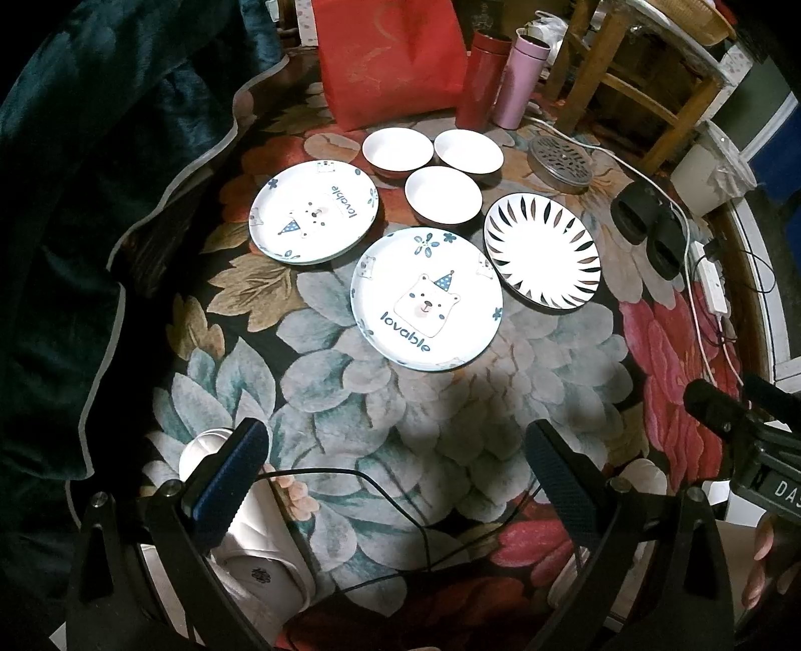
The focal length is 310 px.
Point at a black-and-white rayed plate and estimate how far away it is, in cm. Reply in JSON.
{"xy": [540, 247], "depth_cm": 42.9}
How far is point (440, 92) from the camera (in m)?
0.436
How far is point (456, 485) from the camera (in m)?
0.336
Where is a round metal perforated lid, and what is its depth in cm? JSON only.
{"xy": [557, 161], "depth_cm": 45.1}
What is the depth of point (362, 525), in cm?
31.6
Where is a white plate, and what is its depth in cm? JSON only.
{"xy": [426, 299], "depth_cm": 39.0}
